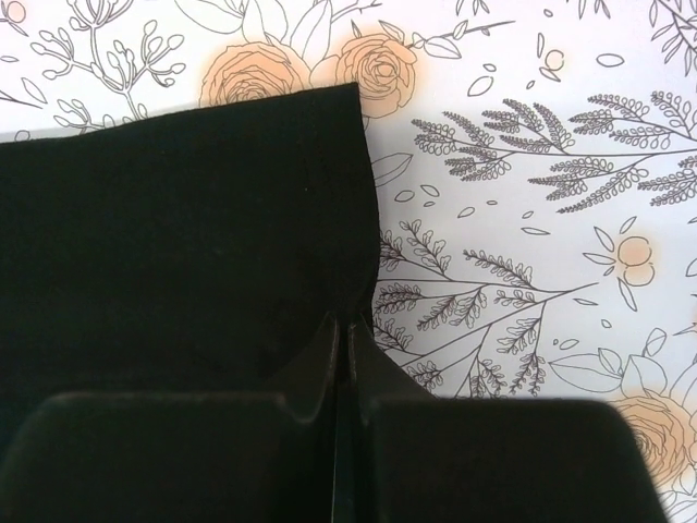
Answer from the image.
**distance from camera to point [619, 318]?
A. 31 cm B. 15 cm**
B. 15 cm

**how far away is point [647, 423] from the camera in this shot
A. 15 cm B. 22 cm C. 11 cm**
A. 15 cm

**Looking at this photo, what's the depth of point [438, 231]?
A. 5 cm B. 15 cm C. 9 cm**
B. 15 cm

